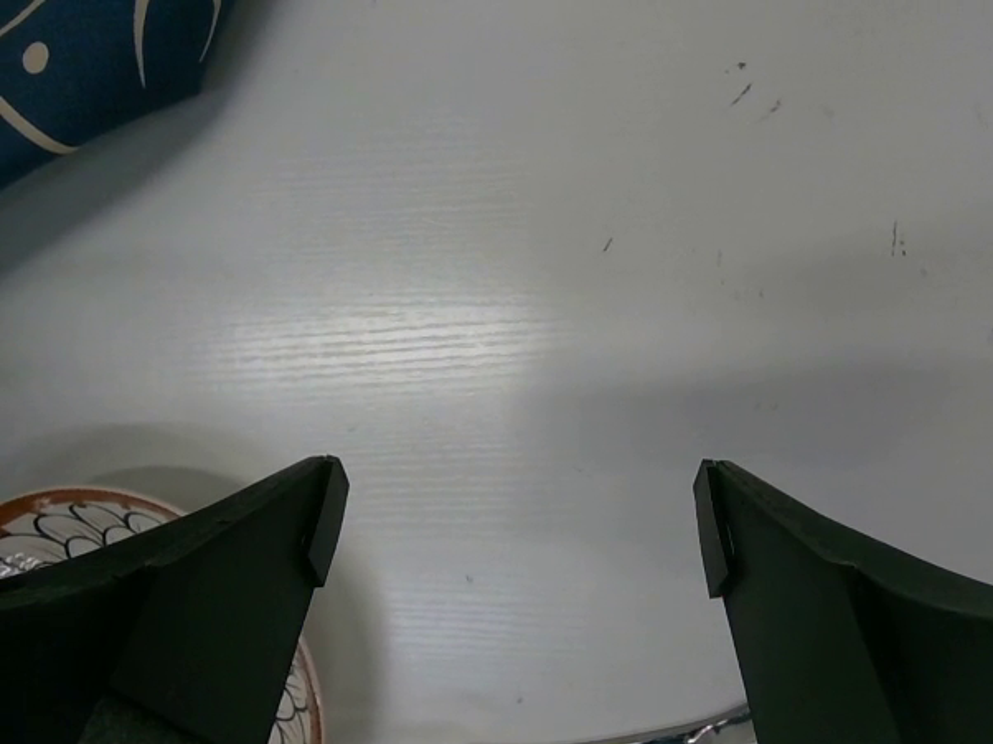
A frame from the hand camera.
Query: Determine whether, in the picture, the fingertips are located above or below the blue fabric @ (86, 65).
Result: Below
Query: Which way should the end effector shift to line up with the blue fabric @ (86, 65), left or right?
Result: Left
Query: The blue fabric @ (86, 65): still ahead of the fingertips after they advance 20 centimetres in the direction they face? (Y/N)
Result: N
